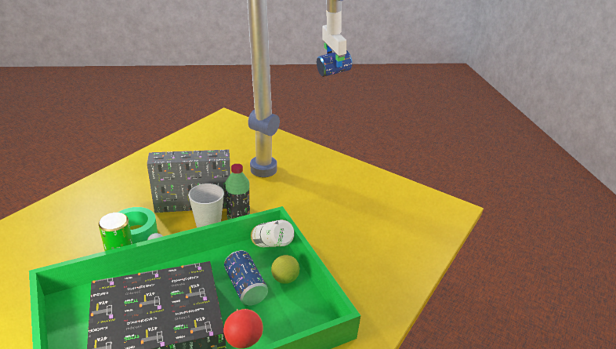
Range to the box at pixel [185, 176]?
1.32 metres
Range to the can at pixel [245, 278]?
1.09 metres
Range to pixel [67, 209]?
1.36 metres
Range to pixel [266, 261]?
1.23 metres
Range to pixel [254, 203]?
1.43 metres
